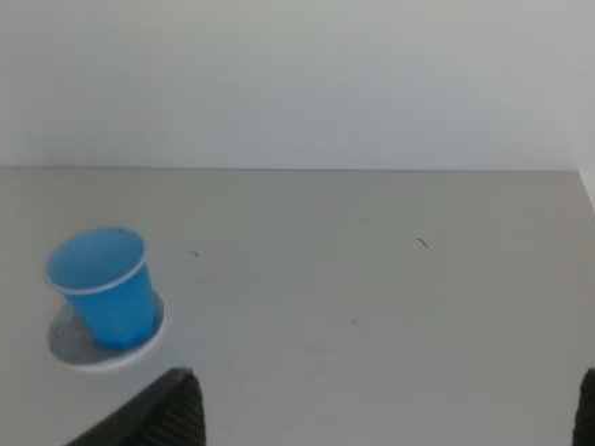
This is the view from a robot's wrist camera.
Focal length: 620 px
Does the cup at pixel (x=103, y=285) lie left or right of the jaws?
Left
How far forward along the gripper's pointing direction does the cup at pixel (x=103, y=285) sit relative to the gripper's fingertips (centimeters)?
27.8 centimetres
